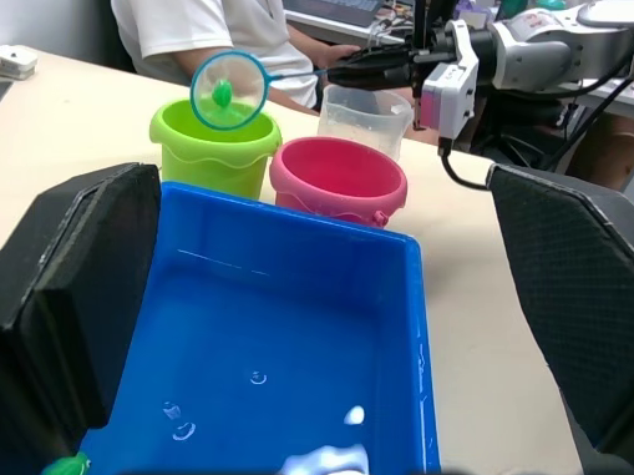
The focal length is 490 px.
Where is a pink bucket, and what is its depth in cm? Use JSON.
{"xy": [336, 178], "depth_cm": 41.9}
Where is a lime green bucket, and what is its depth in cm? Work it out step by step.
Pixel: (201, 155)
Opposite edges: (149, 133), (268, 158)
Span in pixels = √((268 - 149)² + (158 - 133)²) = 122 px
Real span ≈ 9.8 cm
Depth = focal length × real span / span in pixels = 490 × 9.8 / 122 = 39.4 cm
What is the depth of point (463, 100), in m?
0.345
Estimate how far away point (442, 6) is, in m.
0.428
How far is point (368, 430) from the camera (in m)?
0.273
